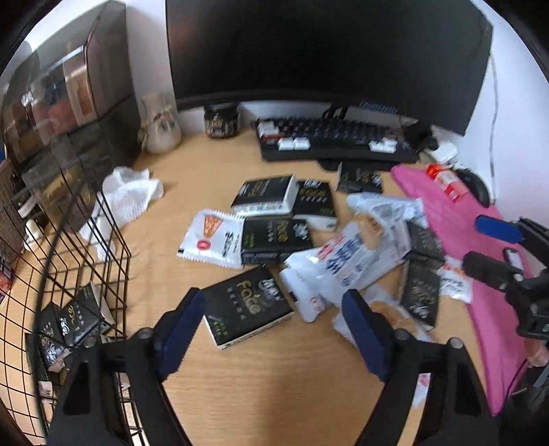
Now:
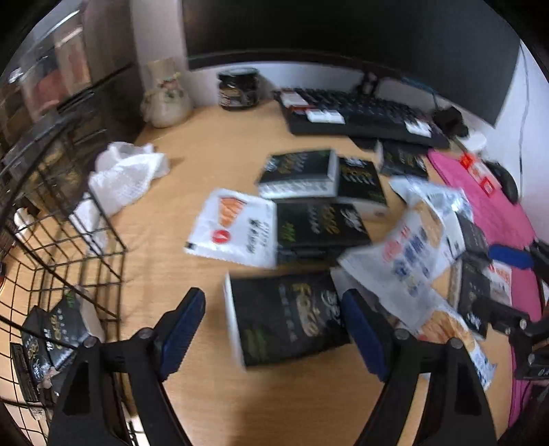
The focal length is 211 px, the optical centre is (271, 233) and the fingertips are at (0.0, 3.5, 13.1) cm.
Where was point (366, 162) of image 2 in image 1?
[322, 183]
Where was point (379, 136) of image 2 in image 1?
[345, 156]
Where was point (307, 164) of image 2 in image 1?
[268, 189]
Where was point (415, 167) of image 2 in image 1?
[369, 184]
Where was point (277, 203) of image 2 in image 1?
[245, 220]
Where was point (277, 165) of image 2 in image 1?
[247, 190]
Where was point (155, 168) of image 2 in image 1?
[152, 192]
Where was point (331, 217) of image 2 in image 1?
[283, 229]
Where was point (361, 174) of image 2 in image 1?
[315, 194]
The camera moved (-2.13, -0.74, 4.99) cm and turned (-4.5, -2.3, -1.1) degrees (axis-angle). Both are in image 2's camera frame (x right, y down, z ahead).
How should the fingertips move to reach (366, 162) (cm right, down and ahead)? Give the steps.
Match in image 1: (322, 183)
Lens distortion: too large to triangulate
Estimated depth ≈ 18.4 cm
Right of the camera ≈ 9.4 cm
Down from the camera ≈ -7.0 cm
Offset = (right, down, depth) - fingertips = (9.4, -7.0, 18.4) - (0.0, 3.5, 13.1) = (9.4, -10.5, 5.3) cm
Between the fingers? no
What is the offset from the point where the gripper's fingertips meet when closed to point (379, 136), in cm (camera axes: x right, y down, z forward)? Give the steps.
Match in image 1: (345, 156)
Lens distortion: too large to triangulate
Estimated depth ≈ 24.2 cm
Right of the camera ≈ 15.0 cm
Down from the camera ≈ -13.6 cm
Offset = (right, down, depth) - fingertips = (15.0, -13.6, 24.2) - (0.0, 3.5, 13.1) = (15.0, -17.1, 11.1) cm
Between the fingers? no
